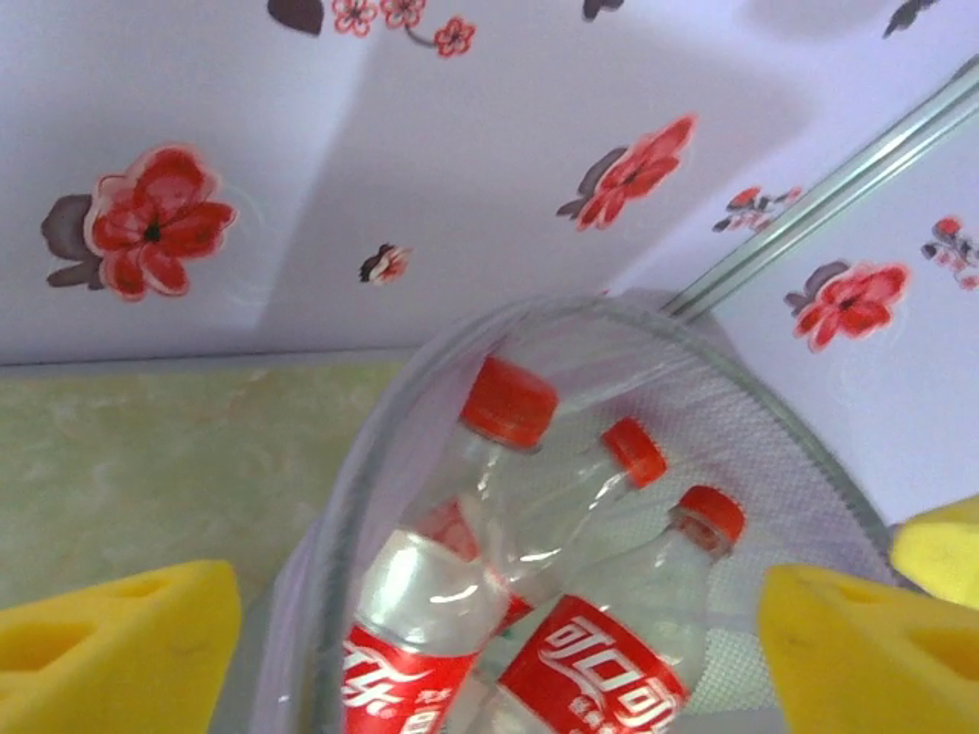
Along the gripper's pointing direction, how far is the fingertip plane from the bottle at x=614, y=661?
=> Something like 7.2 centimeters.
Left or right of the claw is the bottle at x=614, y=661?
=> I'm going with right.
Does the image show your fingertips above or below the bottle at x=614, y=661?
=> In the image, the fingertips are above the bottle at x=614, y=661.
